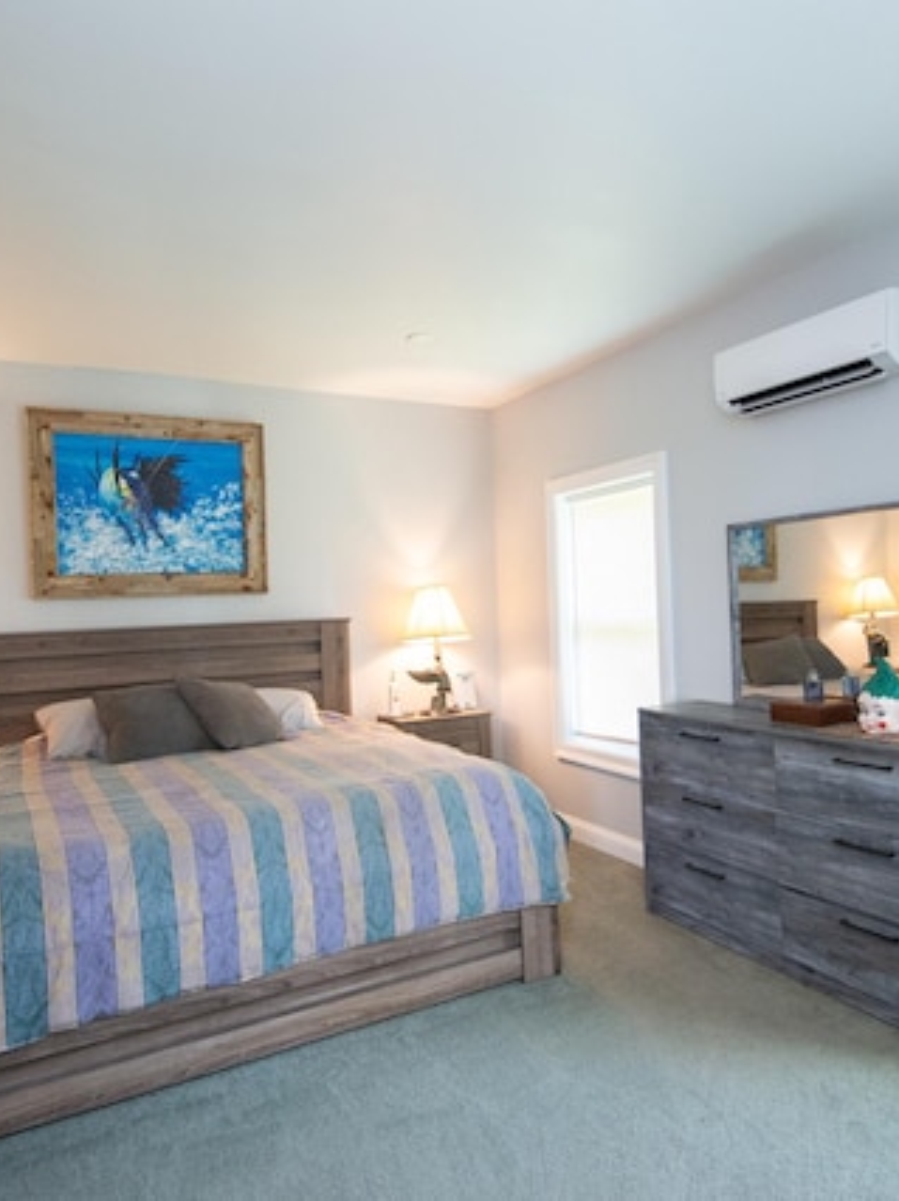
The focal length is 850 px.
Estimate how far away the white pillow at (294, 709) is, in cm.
418.9
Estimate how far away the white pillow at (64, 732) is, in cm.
368.9
